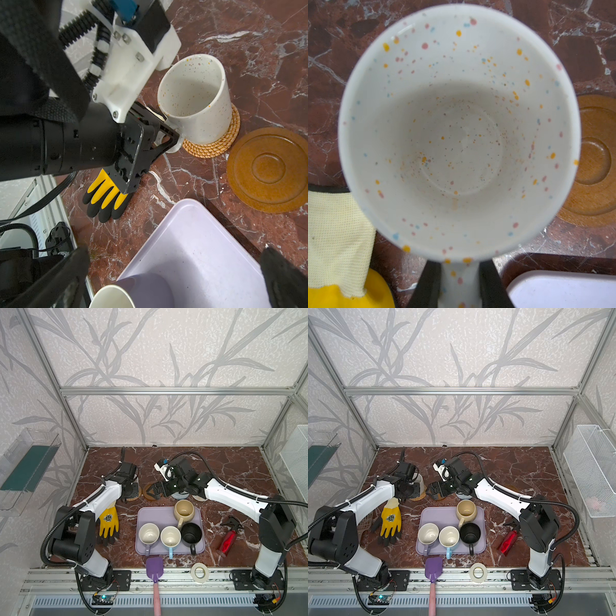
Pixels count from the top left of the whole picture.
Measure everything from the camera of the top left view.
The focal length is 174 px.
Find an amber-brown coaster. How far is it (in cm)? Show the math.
Position in the image: (274, 169)
Edges: (273, 127), (273, 212)
Span in the image = 212 - 127 = 85 px
Actual span ≈ 10.8 cm
Depth = focal length × actual span / span in the image = 174 × 10.8 / 85 = 22.1 cm
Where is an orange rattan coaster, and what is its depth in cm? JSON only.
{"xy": [214, 146], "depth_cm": 28.2}
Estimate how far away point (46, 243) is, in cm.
42.6
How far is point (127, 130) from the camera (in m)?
0.148
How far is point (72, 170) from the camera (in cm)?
14.1
